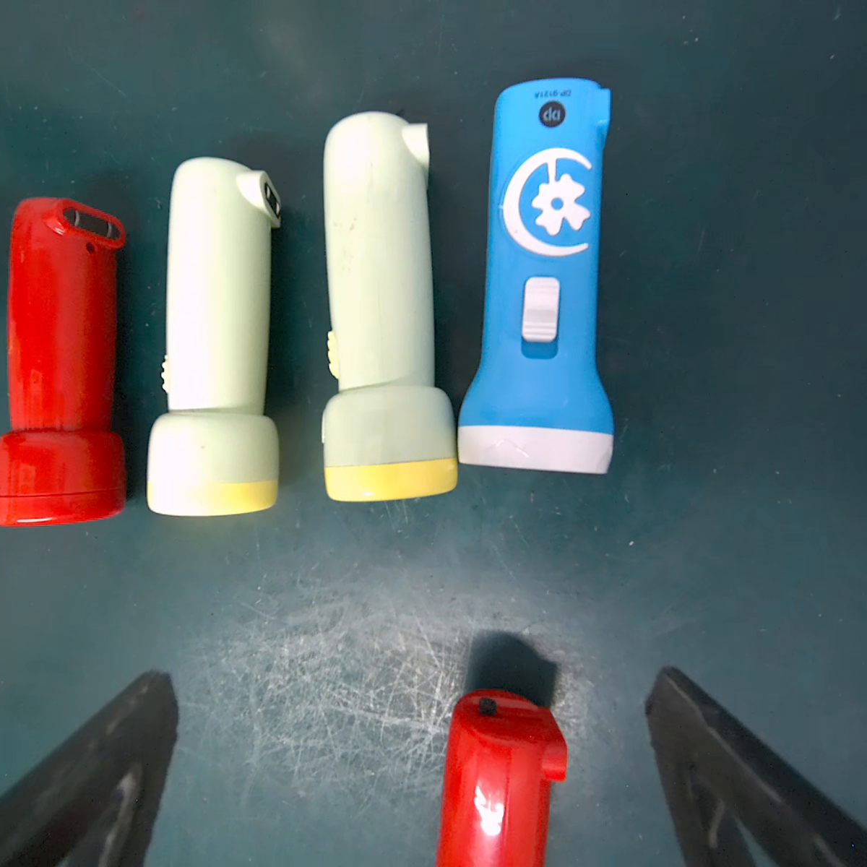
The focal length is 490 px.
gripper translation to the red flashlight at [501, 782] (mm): right 30; down 73; forward 27
